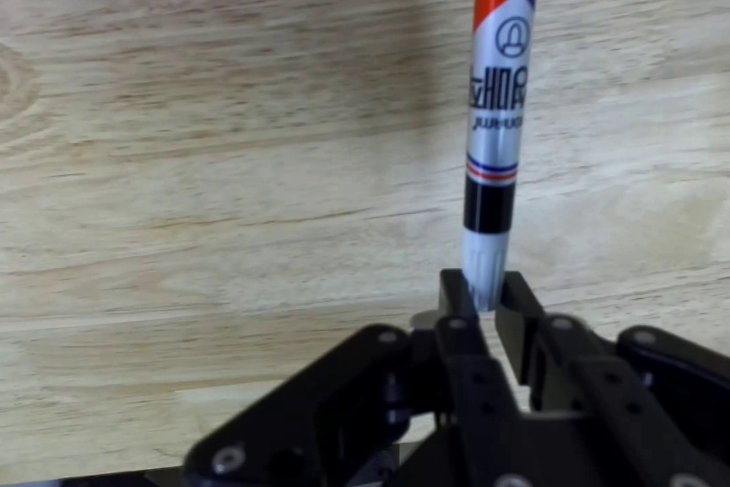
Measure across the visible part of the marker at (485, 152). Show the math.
True size ≈ 1.4 cm
Edge pixels: (467, 151), (518, 156)
Size in pixels = √((518 - 467)² + (156 - 151)²) = 51 px
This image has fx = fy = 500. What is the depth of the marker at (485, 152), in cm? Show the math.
Distance from the camera = focal length · true size / size in pixels = 500 · 1.4 / 51 = 13.7 cm
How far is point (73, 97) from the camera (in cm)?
21.2
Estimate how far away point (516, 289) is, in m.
0.152
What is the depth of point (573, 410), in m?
0.102
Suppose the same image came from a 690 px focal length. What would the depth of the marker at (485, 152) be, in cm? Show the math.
Distance from the camera = focal length · true size / size in pixels = 690 · 1.4 / 51 = 18.9 cm
